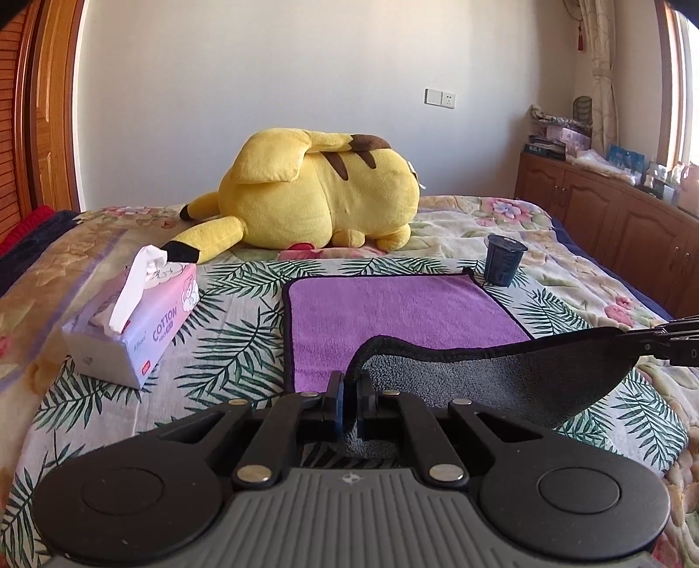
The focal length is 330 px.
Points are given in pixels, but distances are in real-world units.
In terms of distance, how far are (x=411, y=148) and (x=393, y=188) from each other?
3.654 feet

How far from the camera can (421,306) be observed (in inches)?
15.37

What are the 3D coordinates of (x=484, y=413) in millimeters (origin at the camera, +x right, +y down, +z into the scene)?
(38, 32, 85)

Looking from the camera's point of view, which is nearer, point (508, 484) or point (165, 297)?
point (508, 484)

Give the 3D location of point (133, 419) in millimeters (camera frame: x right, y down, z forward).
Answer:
(-177, 94, 206)

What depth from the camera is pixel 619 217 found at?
1006 mm

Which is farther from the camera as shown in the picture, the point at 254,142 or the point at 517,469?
the point at 254,142

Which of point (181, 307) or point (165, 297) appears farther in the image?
point (181, 307)

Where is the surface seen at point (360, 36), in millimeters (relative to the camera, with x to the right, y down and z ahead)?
(33, -1250, 1147)

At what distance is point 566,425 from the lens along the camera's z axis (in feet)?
0.76

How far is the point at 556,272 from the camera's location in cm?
59.8

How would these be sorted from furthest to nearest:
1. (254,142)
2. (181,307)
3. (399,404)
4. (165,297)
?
(254,142), (181,307), (165,297), (399,404)

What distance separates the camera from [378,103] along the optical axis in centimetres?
135.0

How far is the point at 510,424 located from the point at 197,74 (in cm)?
167.0

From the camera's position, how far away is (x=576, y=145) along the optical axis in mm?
1263

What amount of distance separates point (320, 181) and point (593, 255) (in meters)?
1.33

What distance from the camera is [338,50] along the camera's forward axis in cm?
117.2

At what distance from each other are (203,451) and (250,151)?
515 millimetres

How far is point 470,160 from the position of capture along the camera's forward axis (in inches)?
61.96

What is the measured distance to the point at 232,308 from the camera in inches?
14.06

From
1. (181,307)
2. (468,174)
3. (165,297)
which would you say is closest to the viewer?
(165,297)

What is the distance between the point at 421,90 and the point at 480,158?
506mm

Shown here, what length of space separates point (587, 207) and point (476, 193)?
2.164ft
